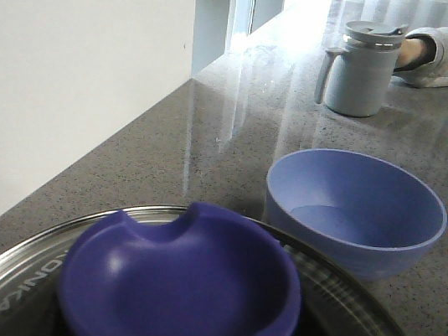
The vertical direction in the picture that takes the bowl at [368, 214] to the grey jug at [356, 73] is up.
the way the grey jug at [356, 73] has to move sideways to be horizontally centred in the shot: left.
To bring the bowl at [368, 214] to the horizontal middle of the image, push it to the left.
